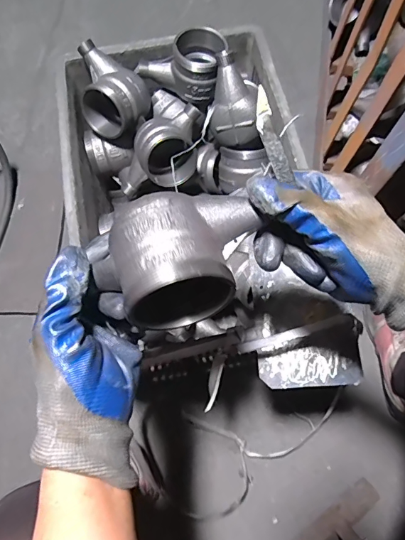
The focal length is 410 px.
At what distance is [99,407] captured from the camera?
26.7 centimetres

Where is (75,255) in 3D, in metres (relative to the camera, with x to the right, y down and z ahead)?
(-0.088, -0.010, 0.282)

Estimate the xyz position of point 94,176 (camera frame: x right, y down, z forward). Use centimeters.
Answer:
(-17.7, -15.2, 66.6)

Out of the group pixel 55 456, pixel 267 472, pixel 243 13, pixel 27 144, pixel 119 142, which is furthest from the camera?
pixel 243 13

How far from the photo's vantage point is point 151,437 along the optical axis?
2.310ft

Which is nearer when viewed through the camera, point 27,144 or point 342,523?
point 342,523

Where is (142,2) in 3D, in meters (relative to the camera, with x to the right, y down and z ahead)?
(-0.141, -0.626, 0.956)

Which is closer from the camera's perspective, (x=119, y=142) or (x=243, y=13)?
(x=119, y=142)

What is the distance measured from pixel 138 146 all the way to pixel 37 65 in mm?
527

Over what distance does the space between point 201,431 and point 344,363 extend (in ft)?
1.090

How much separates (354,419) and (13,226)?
0.725 metres

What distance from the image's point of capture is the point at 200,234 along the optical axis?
273 millimetres

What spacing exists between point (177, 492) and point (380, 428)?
36.2cm

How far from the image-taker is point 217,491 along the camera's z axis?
672 millimetres

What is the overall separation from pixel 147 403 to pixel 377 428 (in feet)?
1.320

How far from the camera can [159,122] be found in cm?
57.4

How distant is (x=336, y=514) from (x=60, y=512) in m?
0.550

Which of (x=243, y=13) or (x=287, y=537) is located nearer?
(x=287, y=537)

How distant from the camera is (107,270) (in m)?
0.290

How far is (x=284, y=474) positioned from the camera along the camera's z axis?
69.3 cm

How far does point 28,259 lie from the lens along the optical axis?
0.780 m

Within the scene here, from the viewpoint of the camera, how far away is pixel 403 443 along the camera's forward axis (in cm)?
69.9

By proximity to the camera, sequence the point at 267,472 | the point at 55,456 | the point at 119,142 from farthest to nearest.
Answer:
1. the point at 267,472
2. the point at 119,142
3. the point at 55,456
